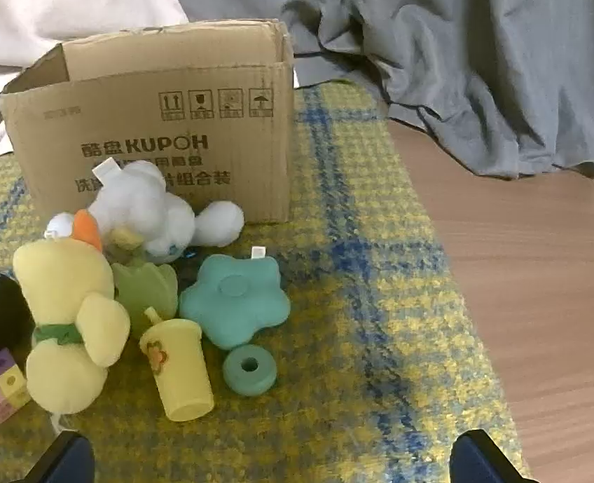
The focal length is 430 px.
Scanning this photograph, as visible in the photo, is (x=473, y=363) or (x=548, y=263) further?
(x=548, y=263)

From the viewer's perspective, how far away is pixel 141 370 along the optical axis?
27.4 centimetres

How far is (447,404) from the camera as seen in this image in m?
0.265

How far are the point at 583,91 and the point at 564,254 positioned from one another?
0.280 m

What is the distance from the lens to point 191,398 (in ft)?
0.773

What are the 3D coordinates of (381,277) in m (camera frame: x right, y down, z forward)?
(0.069, 0.029, 0.349)

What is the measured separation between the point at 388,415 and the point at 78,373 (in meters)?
0.197

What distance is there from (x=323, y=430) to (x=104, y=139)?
0.879ft

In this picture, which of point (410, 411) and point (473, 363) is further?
point (473, 363)

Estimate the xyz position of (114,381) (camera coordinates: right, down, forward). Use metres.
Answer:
(-0.125, 0.093, 0.266)

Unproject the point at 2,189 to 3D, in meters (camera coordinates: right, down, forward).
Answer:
(-0.354, -0.077, 0.438)

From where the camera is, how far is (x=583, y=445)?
0.246m

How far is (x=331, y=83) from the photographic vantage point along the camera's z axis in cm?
64.8

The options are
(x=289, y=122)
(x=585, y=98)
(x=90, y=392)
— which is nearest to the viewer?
(x=90, y=392)

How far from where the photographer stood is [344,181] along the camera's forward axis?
44.8cm

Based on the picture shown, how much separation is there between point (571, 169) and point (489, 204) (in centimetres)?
21.6

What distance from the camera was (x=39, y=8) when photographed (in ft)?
1.451

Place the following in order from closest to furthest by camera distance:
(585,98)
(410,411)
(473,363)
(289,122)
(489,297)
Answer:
(410,411) < (473,363) < (289,122) < (489,297) < (585,98)

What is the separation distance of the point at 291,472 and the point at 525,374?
19.5 centimetres

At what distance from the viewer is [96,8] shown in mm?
468

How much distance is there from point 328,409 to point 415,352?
0.261 feet

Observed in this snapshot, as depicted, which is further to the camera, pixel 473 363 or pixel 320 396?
pixel 473 363

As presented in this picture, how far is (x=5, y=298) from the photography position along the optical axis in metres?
0.258
